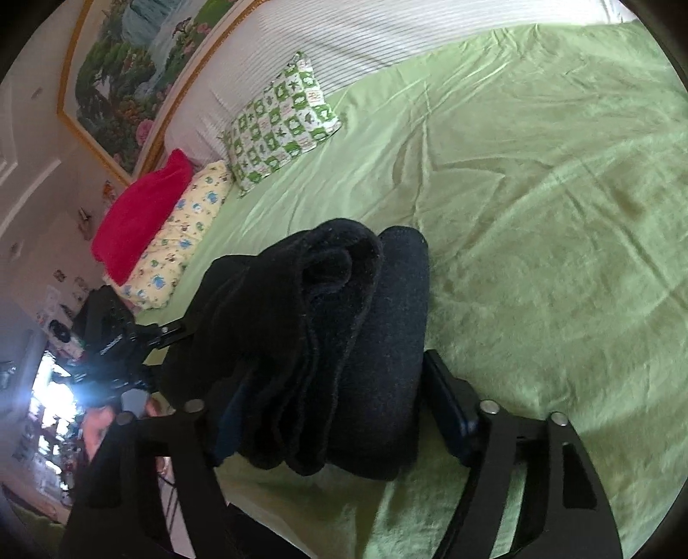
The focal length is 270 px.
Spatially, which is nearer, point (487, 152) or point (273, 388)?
point (273, 388)

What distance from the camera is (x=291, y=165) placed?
52.3 cm

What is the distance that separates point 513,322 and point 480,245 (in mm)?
52

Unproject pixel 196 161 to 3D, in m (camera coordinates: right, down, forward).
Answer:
(-0.485, -0.406, 0.720)

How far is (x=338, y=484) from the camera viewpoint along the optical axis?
0.108m

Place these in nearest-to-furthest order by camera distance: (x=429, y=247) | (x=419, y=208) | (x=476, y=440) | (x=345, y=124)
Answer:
(x=476, y=440) < (x=429, y=247) < (x=419, y=208) < (x=345, y=124)

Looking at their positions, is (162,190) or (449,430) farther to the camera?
(162,190)

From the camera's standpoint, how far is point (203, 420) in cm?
6.6

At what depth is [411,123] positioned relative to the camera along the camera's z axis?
325 millimetres

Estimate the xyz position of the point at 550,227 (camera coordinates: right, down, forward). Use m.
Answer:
(0.106, -0.028, 0.101)

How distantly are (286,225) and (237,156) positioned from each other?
15.36 inches

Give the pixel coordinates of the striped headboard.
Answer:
(388,38)

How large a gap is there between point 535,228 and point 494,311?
0.052 meters

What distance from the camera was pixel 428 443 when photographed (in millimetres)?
90

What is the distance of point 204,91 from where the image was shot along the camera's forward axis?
0.520 meters

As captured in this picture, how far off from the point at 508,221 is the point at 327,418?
0.438ft

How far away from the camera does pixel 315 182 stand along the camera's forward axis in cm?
38.5

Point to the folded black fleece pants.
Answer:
[345, 345]

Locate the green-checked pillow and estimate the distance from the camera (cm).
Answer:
(284, 124), 49.0 cm

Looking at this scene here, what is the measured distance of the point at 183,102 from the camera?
0.573 m
